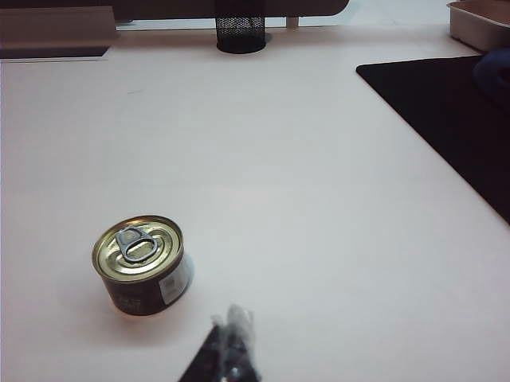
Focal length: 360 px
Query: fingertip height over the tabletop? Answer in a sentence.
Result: The tool tip's height over the tabletop is 0.115 m.
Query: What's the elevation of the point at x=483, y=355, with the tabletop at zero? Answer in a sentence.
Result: The point at x=483, y=355 is 0.000 m above the tabletop.
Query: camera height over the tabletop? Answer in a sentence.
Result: The camera is 0.204 m above the tabletop.
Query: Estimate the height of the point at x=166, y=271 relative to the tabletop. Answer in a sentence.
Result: Measured up from the tabletop, the point at x=166, y=271 is at 0.033 m.
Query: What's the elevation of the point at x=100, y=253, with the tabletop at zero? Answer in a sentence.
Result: Relative to the tabletop, the height of the point at x=100, y=253 is 0.035 m.
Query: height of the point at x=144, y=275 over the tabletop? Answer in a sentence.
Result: The point at x=144, y=275 is 0.035 m above the tabletop.
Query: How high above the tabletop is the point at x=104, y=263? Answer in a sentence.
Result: The point at x=104, y=263 is 0.035 m above the tabletop.
